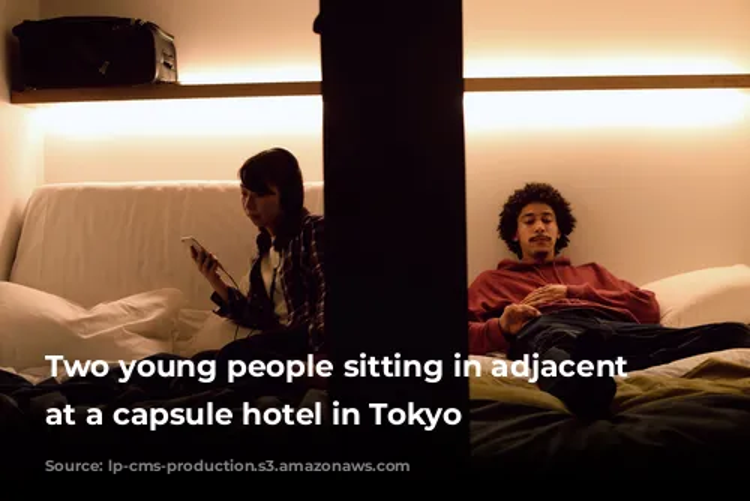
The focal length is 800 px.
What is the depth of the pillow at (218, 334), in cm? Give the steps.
Edges: (179, 354), (242, 327)
Actual size: about 18.5 cm
Apparent size = sqrt((242 - 179)^2 + (354 - 327)^2) = 69 px
Depth = focal length * actual size / apparent size = 800 * 18.5 / 69 = 214.5 cm
